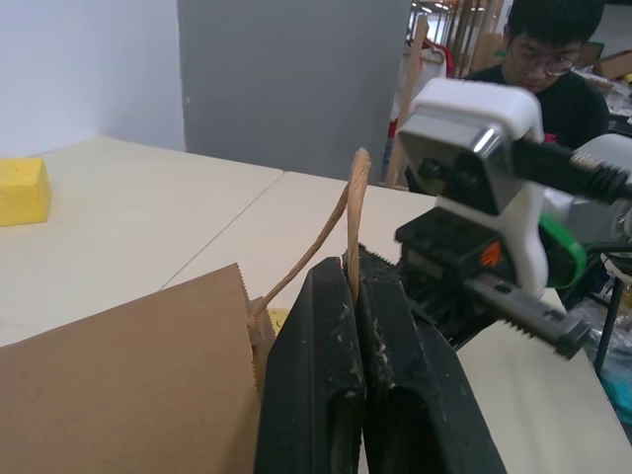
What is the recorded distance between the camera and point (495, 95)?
0.126 meters

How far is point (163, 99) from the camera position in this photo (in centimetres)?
88.1

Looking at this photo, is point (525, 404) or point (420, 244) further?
point (525, 404)

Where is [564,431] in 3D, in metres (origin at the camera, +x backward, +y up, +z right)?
(-0.273, -0.137, 0.176)

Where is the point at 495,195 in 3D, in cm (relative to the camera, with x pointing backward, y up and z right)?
(-13.4, 1.5, 6.2)

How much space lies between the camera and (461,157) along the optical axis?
0.419 feet

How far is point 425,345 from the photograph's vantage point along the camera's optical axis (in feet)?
0.211

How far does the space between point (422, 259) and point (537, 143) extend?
61 millimetres

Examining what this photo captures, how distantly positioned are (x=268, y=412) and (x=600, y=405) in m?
0.348

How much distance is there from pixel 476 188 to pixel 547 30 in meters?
0.903

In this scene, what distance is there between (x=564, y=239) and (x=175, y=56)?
928 millimetres

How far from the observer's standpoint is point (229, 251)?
0.435 m

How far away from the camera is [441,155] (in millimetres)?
133

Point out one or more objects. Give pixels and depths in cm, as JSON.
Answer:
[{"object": "person", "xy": [554, 49], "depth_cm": 82.5}]

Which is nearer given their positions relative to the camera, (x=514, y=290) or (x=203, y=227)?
(x=514, y=290)

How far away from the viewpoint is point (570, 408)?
0.291 m

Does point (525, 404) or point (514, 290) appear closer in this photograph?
point (514, 290)

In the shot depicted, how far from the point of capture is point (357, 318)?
0.070 metres
